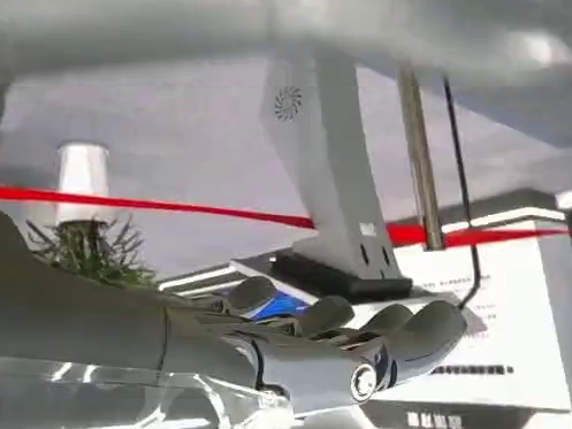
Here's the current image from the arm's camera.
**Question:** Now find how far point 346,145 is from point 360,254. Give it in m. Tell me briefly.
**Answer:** 0.28 m

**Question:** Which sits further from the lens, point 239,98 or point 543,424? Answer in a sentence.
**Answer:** It's point 543,424.

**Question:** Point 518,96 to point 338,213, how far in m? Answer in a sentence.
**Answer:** I get 2.02 m.

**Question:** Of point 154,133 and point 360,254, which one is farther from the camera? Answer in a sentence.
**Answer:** That's point 154,133.

